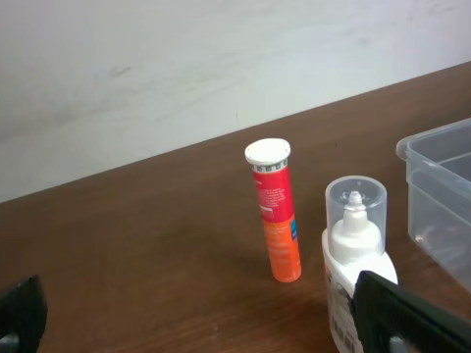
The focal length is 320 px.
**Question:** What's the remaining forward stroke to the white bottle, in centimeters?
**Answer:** 7.2 cm

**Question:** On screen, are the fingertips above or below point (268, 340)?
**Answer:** above

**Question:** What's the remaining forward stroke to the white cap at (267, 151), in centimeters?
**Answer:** 15.4 cm

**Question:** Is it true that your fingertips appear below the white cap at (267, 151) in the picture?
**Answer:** yes

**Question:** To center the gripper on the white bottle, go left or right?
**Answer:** right

